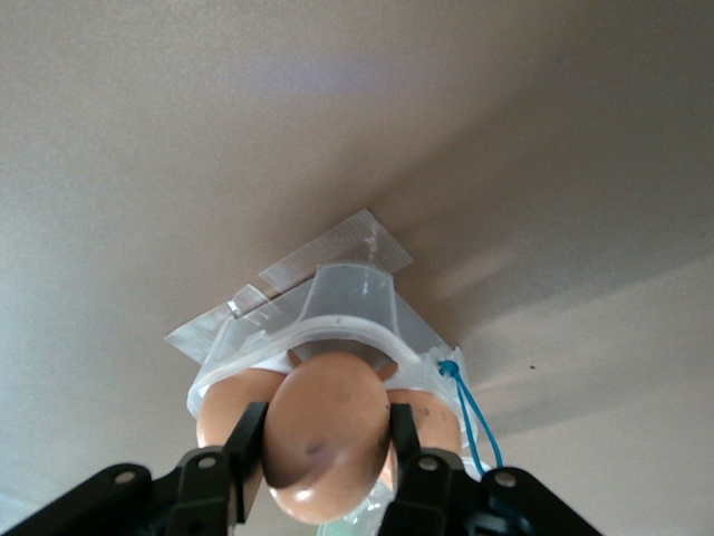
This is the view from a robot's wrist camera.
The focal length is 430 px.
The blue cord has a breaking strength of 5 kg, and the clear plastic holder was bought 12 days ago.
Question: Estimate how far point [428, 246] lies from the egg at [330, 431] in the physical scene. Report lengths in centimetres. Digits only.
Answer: 7.4

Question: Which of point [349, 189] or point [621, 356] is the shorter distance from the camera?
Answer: point [349, 189]

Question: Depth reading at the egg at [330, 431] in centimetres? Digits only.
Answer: 12.5

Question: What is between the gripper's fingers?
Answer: A brown egg

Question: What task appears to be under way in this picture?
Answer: Handling eggs in a plastic holder

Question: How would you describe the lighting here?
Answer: Dim and uneven, with soft shadows

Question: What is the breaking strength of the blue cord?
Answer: The blue cord has a breaking strength of 5 kg.

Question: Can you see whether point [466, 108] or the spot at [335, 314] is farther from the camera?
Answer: spot at [335, 314]

